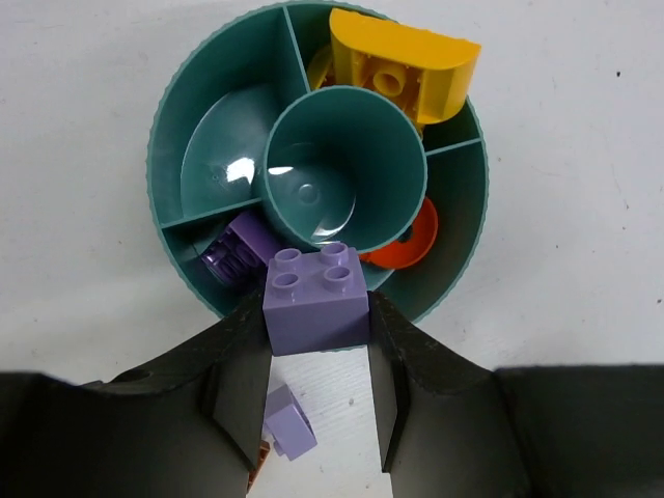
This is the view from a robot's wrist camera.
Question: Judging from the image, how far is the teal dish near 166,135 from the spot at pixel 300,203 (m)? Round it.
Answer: 0.08 meters.

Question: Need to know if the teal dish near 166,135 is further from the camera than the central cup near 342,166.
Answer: No.

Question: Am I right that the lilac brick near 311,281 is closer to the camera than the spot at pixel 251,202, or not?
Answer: Yes.

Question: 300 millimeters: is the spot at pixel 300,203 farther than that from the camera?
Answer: No.

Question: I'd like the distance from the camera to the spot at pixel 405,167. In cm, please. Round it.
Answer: 17 centimeters.

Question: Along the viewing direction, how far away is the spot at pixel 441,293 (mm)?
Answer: 187 millimeters.

